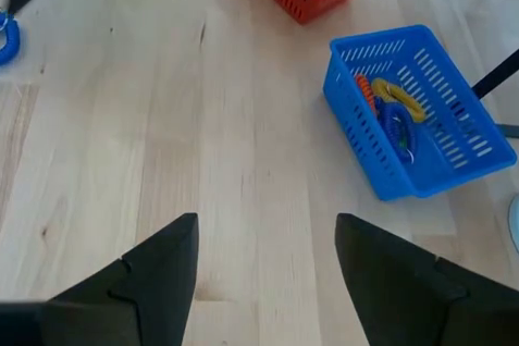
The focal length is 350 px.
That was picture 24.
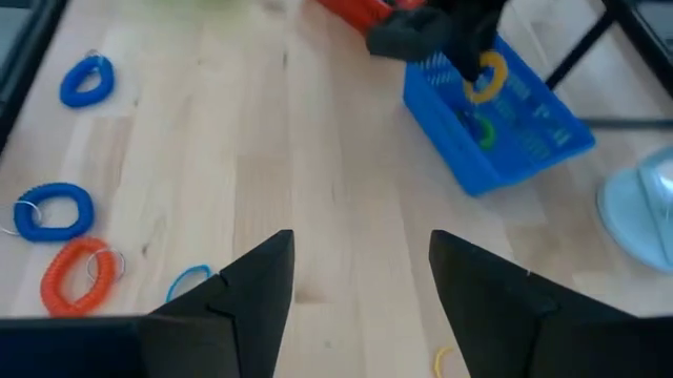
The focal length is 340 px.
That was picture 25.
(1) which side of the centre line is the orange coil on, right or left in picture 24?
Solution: Right
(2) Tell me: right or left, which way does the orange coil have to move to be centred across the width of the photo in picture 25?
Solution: Right
